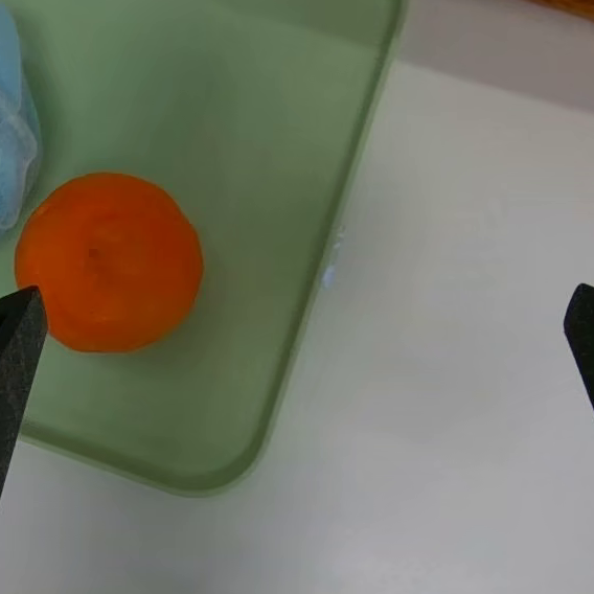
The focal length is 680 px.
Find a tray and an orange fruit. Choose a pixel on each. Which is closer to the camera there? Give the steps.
Tray: pixel (209, 59), depth ~ 32.3 cm
Orange fruit: pixel (107, 247), depth ~ 24.8 cm
Comparison: 24.8 < 32.3
Answer: orange fruit
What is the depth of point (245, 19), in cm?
32.3
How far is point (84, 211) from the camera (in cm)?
25.0
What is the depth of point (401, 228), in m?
0.31
